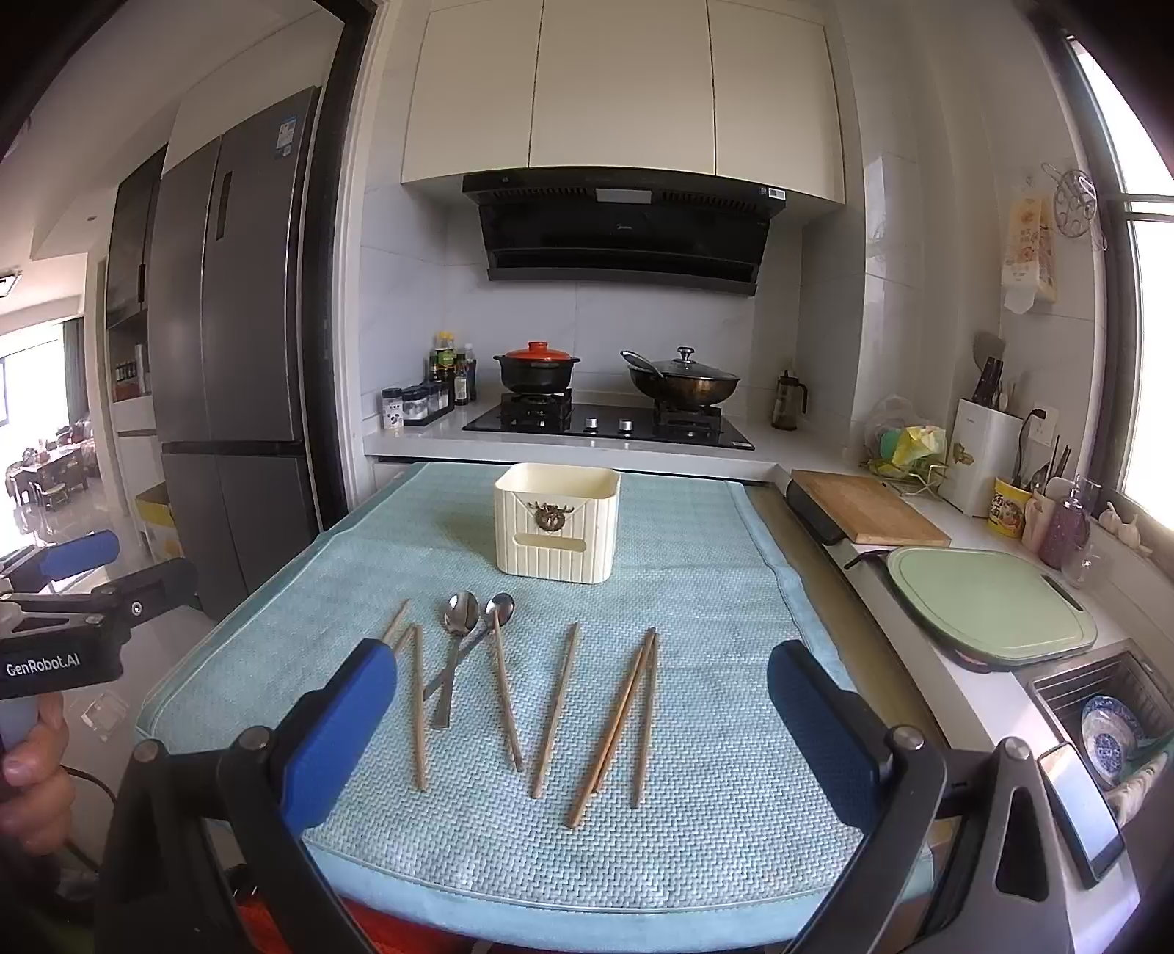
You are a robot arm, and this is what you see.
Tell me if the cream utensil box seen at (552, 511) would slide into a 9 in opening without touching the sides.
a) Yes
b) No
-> a) Yes
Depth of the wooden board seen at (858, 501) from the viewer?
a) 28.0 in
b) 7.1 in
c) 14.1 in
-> a) 28.0 in
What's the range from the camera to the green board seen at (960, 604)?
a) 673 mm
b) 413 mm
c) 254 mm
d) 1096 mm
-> b) 413 mm
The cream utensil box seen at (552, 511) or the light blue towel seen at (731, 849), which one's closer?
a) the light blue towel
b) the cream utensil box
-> a) the light blue towel
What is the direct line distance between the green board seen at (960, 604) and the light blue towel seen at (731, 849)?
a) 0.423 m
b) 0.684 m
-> a) 0.423 m
